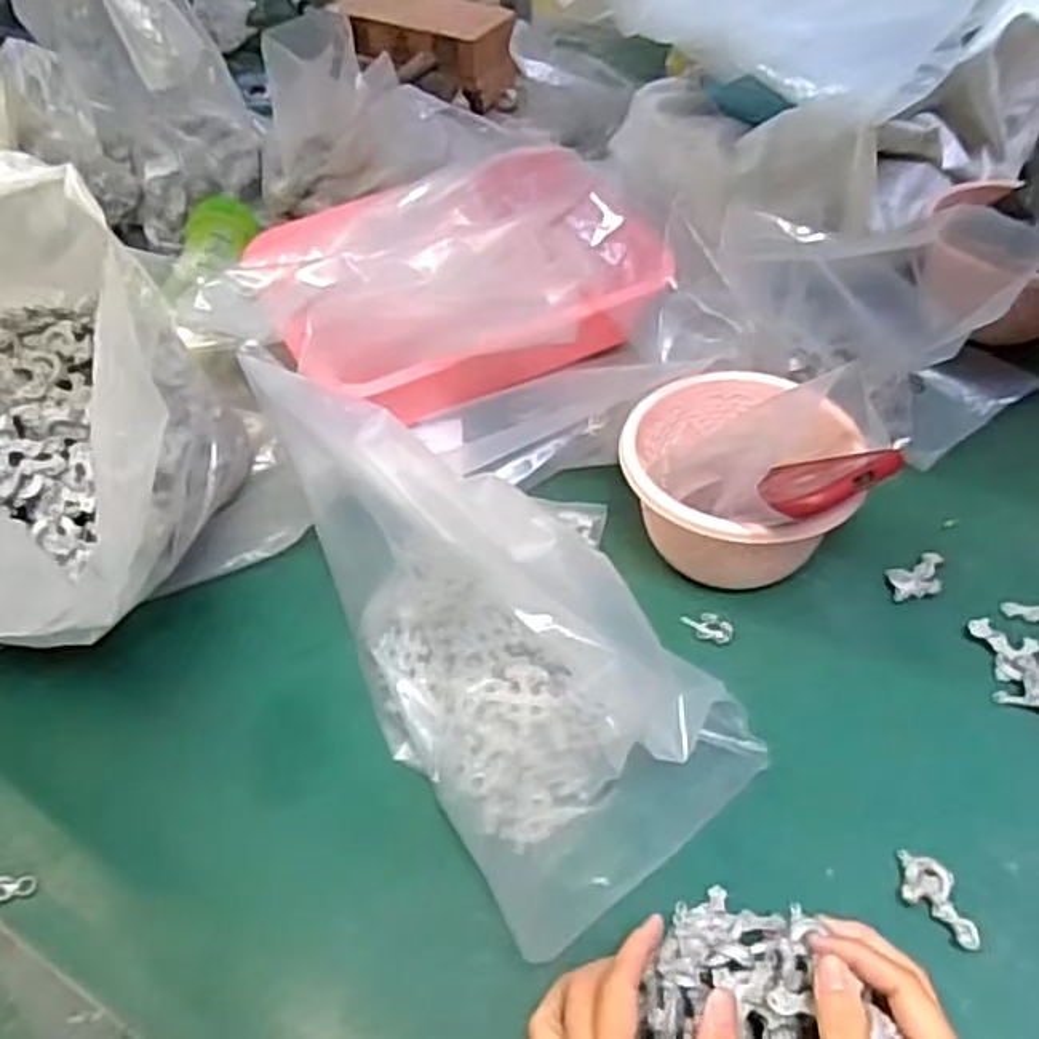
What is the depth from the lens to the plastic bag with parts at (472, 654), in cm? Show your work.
Edge pixels: (254, 346), (614, 905)
Real size parallel to the image plane ≈ 38.3 cm
Apparent size = √((614 − 254)² + (905 − 346)²) = 665 px
Focal length ≈ 940 px
Distance = focal length × real size ÷ apparent size = 940 × 38.3 ÷ 665 = 54.1 cm
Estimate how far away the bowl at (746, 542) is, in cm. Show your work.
Edge pixels: (618, 444), (864, 444)
Real size parallel to the image plane ≈ 16.1 cm
Apparent size = 864 − 618 = 246 px
Distance = focal length × real size ÷ apparent size = 940 × 16.1 ÷ 246 = 61.5 cm
